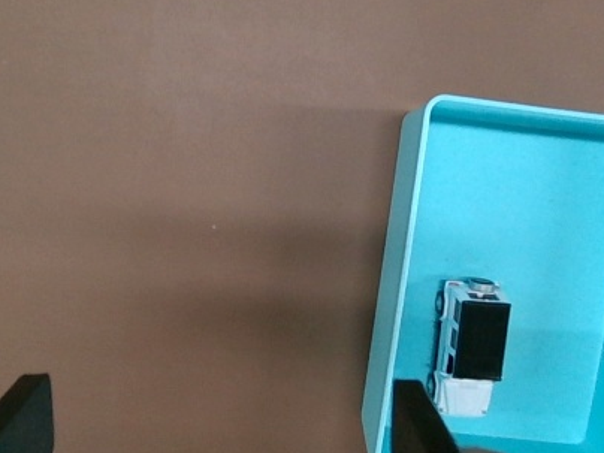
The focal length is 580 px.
Operator check: the bin located at x=398, y=271 left or right of TCP? Format: JSON

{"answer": "right"}

If the hand keeps moving straight where it points, how far until the fingertips are level with the bin located at x=398, y=271? Use millimeters. Format: JSON

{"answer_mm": 288}

How far is the white jeep toy located at x=470, y=349 from me, looking through this camera? Use millimeters. Format: JSON

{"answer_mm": 495}

